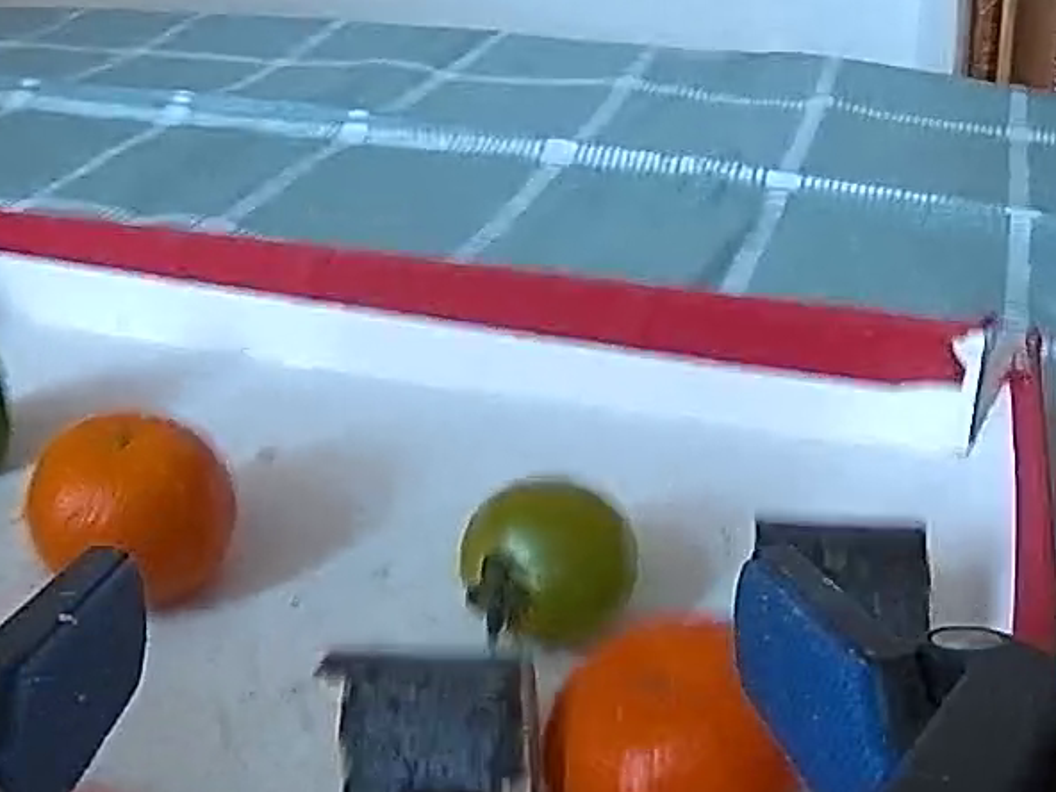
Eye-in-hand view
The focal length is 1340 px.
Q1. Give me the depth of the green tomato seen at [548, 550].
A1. 24.3 centimetres

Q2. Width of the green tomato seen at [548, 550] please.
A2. 3.3 centimetres

